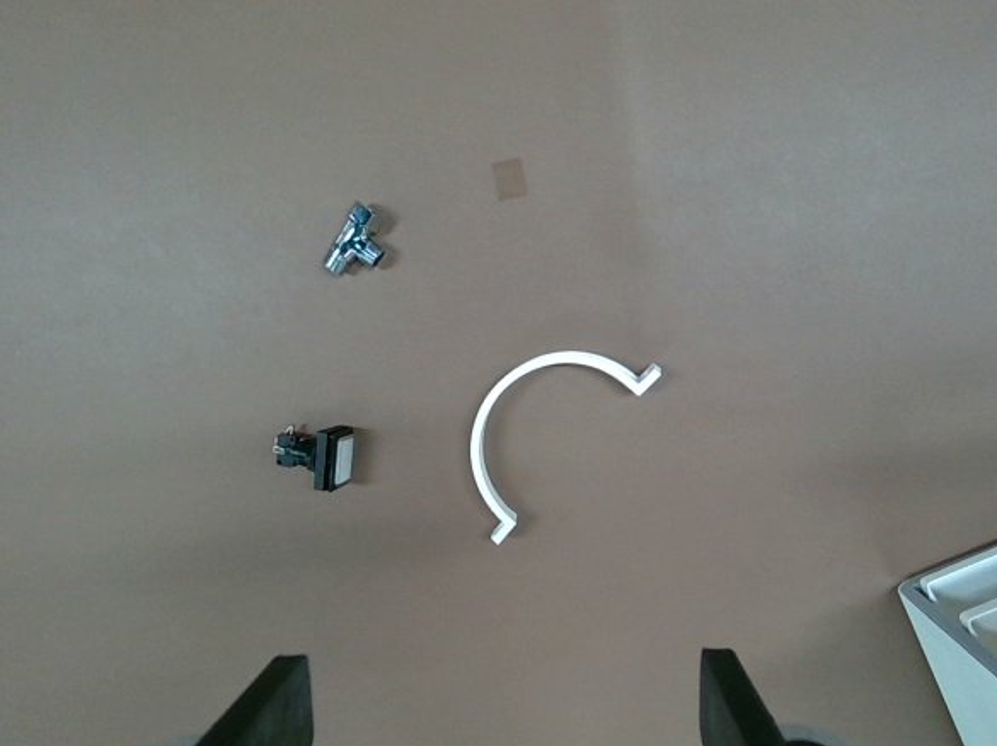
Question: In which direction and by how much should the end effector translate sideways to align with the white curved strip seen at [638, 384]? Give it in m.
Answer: Right 0.080 m.

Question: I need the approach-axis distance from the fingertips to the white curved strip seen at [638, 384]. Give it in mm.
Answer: About 371 mm.

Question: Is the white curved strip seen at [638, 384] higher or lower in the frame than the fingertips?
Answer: Higher.

